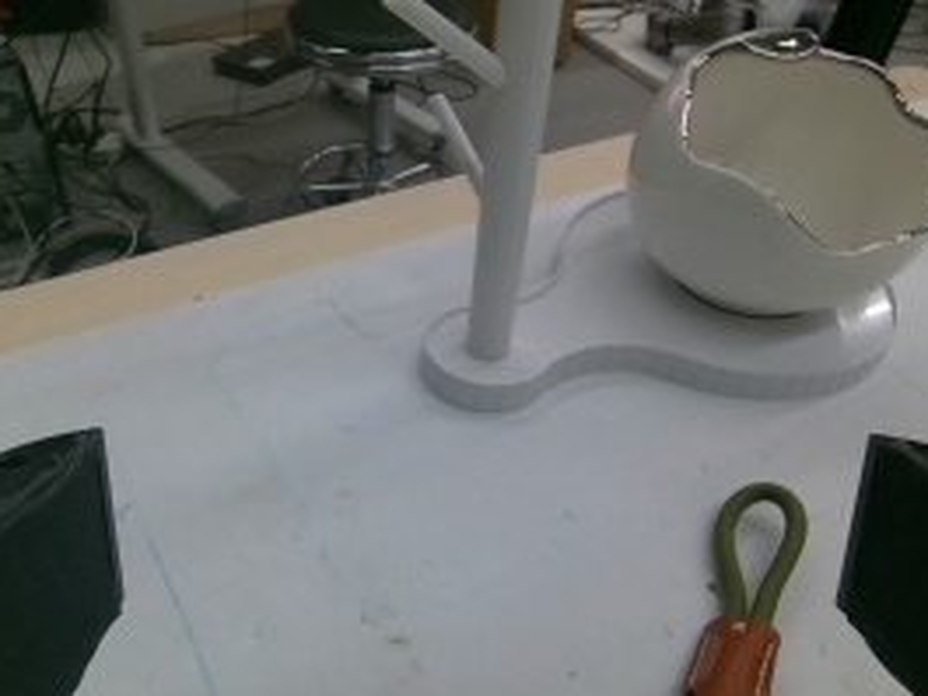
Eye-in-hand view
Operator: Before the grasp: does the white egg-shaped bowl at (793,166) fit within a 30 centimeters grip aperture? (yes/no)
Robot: yes
